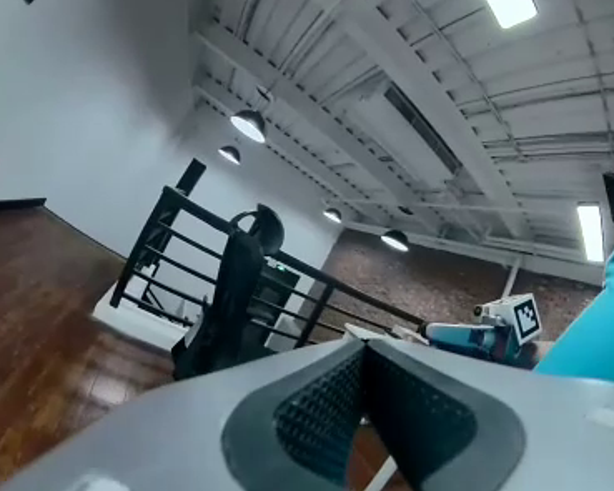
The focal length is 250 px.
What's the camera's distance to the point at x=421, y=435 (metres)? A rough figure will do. 0.07
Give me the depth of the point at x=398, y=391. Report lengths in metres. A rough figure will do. 0.08
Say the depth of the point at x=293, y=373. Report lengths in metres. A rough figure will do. 0.08
